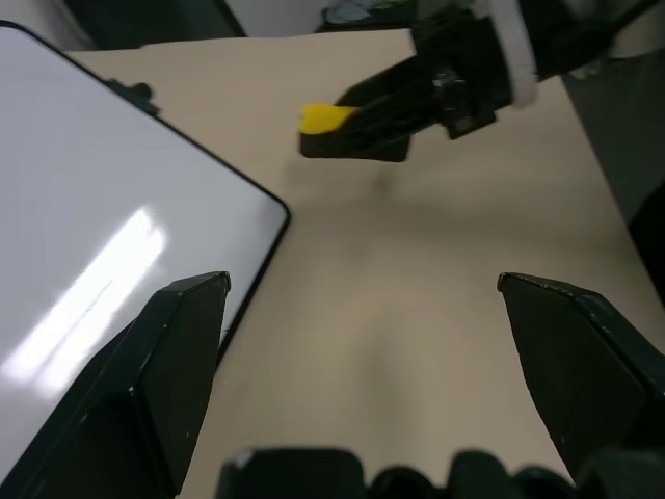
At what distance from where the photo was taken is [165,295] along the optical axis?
75mm

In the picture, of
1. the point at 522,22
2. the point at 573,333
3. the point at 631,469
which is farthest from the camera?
the point at 522,22

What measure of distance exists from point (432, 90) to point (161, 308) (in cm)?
18.4

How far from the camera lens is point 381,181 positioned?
1.085ft

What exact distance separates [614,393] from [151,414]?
7.1 centimetres

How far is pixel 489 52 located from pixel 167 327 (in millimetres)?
197

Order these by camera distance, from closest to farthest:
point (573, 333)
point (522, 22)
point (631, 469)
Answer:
1. point (631, 469)
2. point (573, 333)
3. point (522, 22)

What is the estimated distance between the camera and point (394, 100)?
0.724 feet

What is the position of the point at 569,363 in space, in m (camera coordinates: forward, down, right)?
(0.074, 0.021, 0.043)

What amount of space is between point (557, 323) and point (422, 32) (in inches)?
7.33

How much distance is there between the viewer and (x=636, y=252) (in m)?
0.253

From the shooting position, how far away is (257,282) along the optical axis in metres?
0.273

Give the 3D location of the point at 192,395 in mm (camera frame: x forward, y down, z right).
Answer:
(76, 27, -26)

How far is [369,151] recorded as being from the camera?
0.246 metres

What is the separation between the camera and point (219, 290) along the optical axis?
0.099 meters

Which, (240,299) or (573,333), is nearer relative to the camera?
(573,333)

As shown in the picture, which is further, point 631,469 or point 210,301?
point 210,301

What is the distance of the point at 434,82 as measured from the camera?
0.205 meters

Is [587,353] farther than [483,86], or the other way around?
[483,86]

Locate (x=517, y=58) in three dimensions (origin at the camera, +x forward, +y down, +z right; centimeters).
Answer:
(19.5, -9.3, 8.9)

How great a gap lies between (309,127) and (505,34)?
0.376 ft

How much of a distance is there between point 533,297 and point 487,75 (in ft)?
0.500

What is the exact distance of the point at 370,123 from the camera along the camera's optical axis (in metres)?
0.229
